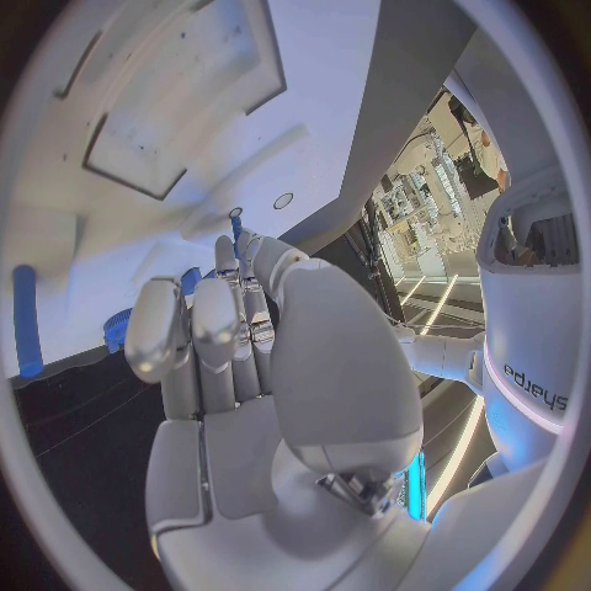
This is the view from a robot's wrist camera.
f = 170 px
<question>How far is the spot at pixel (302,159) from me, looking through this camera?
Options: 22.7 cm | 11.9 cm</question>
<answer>11.9 cm</answer>
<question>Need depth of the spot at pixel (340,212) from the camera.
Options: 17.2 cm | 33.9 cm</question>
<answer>33.9 cm</answer>
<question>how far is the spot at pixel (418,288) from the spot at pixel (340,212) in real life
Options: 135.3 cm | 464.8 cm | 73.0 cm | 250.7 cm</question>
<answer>464.8 cm</answer>
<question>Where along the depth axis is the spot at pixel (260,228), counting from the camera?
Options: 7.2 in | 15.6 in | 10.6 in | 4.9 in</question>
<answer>7.2 in</answer>
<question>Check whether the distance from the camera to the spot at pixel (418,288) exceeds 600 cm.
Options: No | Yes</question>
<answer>No</answer>
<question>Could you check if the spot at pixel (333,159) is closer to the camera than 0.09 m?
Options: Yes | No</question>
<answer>No</answer>
